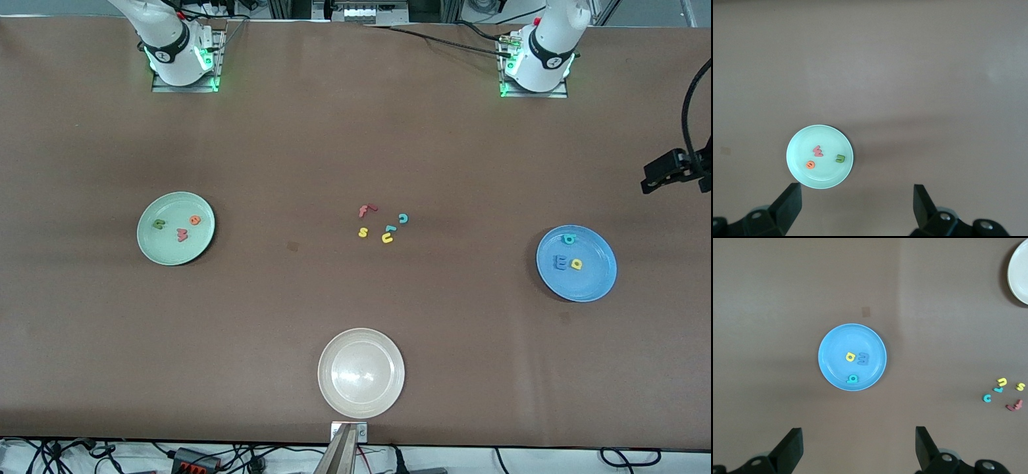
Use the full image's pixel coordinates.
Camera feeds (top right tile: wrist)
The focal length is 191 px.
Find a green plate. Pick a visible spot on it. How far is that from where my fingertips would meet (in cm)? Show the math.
Where the fingertips would meet: at (859, 188), depth ≈ 16.4 cm
Green plate: at (830, 174), depth ≈ 59.1 cm
Forward = object depth - fingertip depth = 59.1 - 16.4 = 42.7 cm
Right of the fingertips ≈ -11.8 cm
Down from the fingertips ≈ 11.3 cm
Distance = sqrt(forward^2 + right^2 + down^2) = sqrt(42.7^2 + (-11.8)^2 + 11.3^2) = 45.7 cm
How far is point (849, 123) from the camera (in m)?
0.579
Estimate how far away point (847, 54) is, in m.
0.554
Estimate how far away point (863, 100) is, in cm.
57.1
